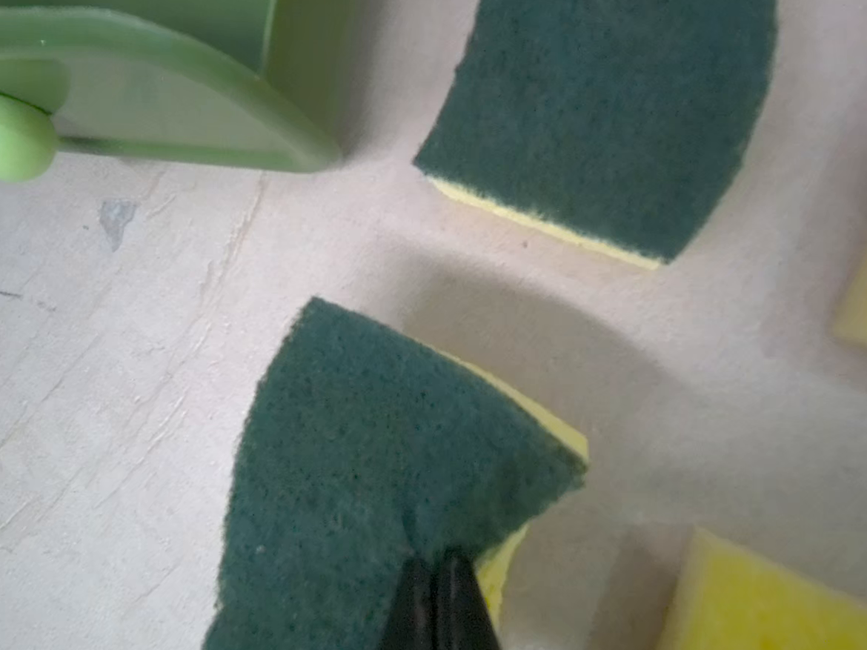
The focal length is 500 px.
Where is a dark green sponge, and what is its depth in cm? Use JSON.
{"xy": [599, 113], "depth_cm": 11.2}
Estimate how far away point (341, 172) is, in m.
0.16
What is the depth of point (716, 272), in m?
0.12
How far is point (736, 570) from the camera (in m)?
0.10
